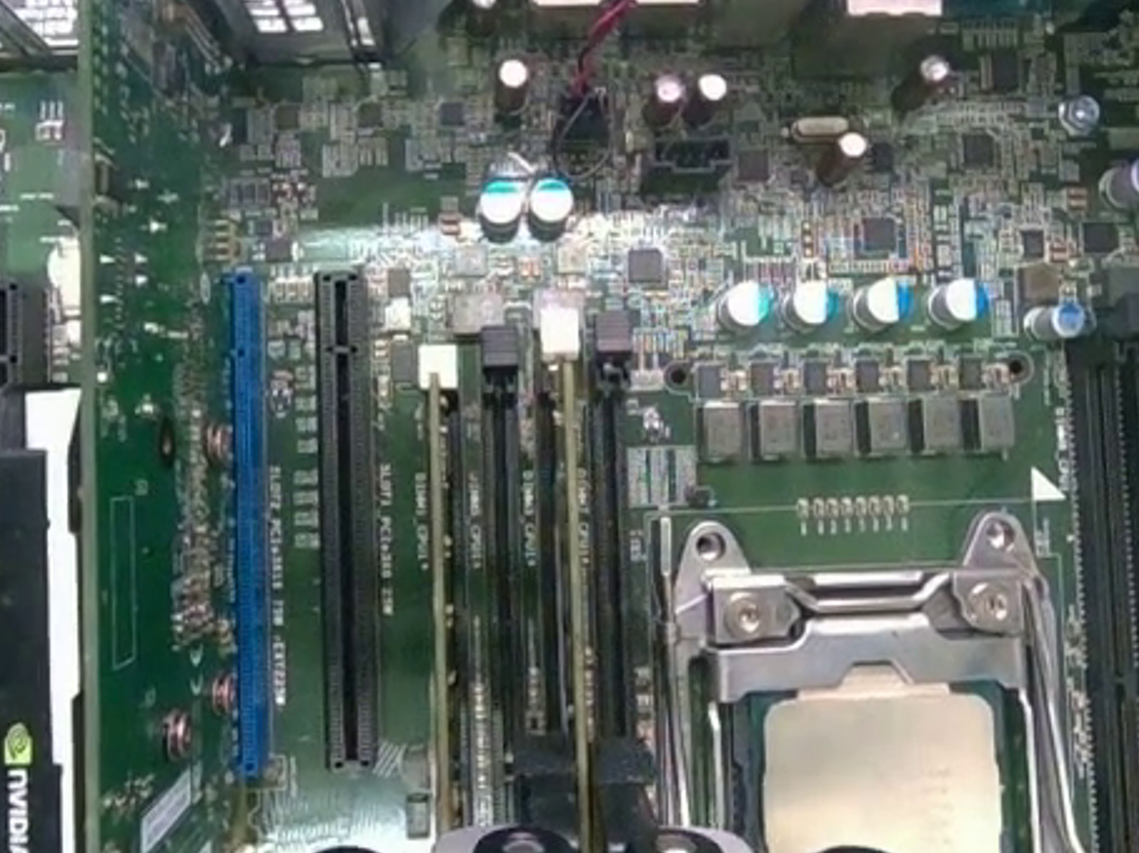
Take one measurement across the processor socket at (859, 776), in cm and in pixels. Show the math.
True size ≈ 4.3 cm
Endpoints: (765, 773), (1000, 782)
Size in pixels = √((1000 - 765)² + (782 - 773)²) = 235 px
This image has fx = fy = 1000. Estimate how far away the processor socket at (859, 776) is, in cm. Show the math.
Distance from the camera = focal length · true size / size in pixels = 1000 · 4.3 / 235 = 18.3 cm
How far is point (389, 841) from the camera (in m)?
0.18
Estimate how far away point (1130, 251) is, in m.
0.19
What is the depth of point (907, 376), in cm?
19.0
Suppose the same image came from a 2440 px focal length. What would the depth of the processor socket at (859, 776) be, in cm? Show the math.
Distance from the camera = focal length · true size / size in pixels = 2440 · 4.3 / 235 = 44.6 cm
